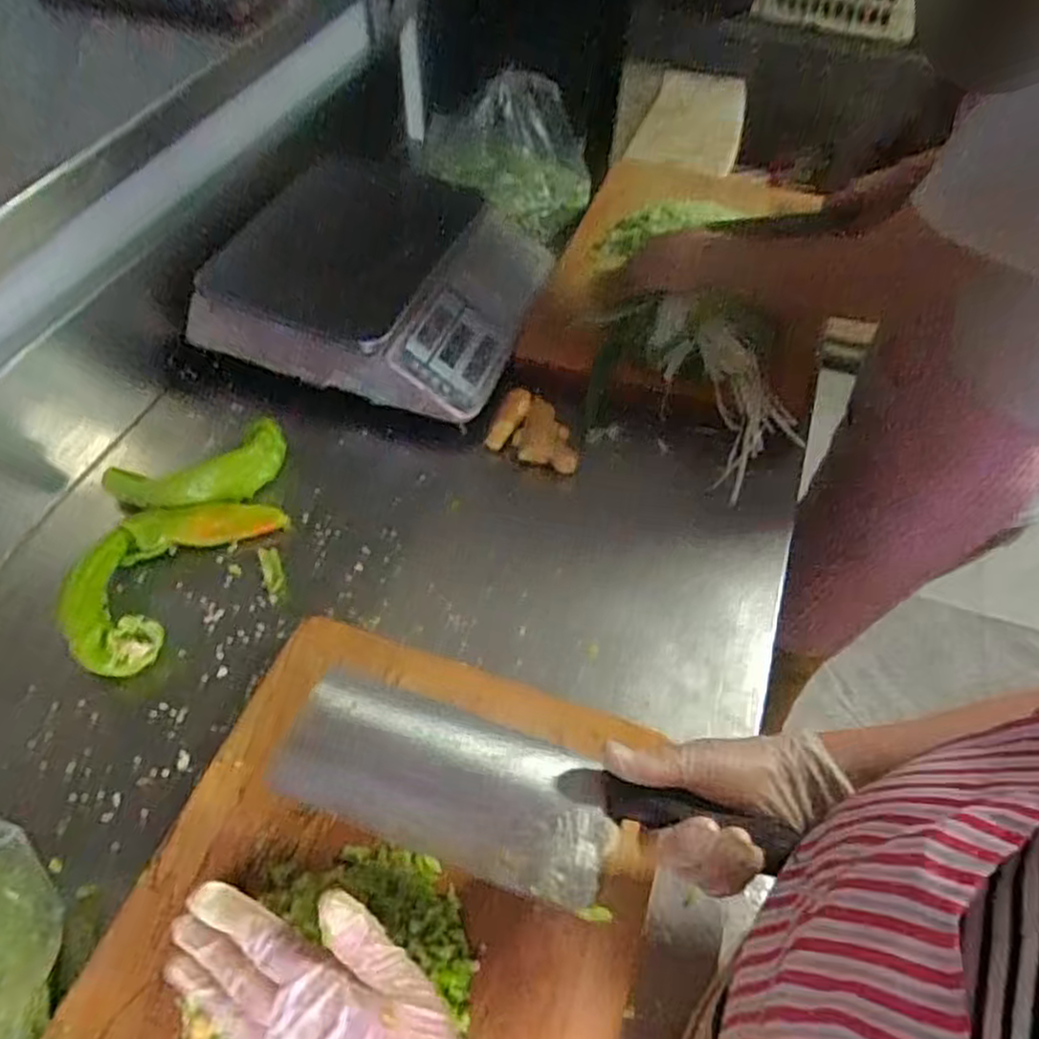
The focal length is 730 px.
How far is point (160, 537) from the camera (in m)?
0.657
